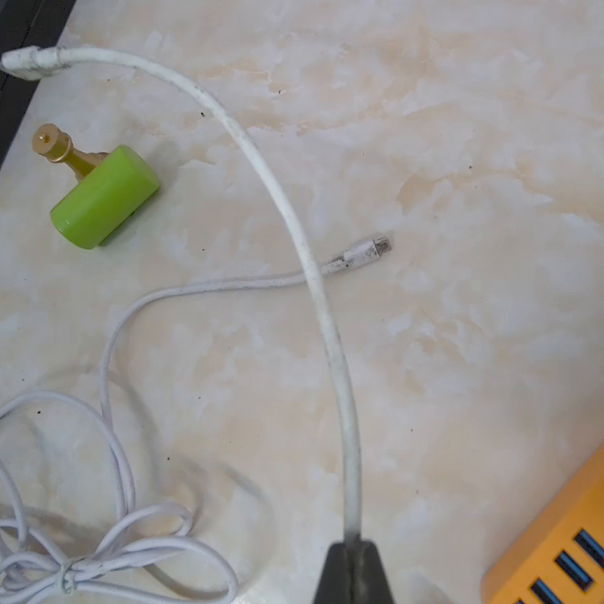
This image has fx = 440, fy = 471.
the depth at the green cylinder at (x=121, y=182) in inches? No need to be exact. Answer: 10
